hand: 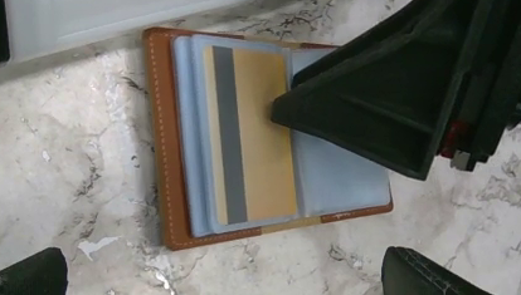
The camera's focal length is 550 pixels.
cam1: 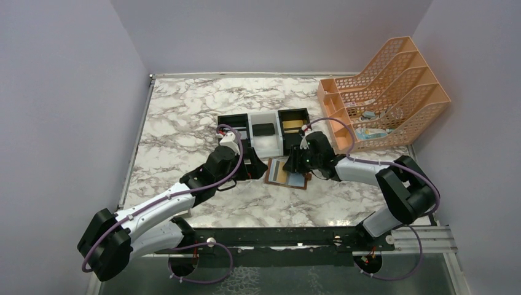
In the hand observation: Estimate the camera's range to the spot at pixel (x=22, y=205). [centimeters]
Approximately 22.3 cm
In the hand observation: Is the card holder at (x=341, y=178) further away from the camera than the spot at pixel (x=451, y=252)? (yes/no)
No
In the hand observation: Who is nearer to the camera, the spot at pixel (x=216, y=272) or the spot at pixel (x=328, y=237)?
The spot at pixel (x=216, y=272)
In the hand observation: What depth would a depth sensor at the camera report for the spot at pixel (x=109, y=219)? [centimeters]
Approximately 24.4 cm
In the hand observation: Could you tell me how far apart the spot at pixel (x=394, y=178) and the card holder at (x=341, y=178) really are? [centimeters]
Approximately 6.0 cm
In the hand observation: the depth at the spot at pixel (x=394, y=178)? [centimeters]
Approximately 35.8 cm
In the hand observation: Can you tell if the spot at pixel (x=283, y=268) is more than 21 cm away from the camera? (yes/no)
Yes
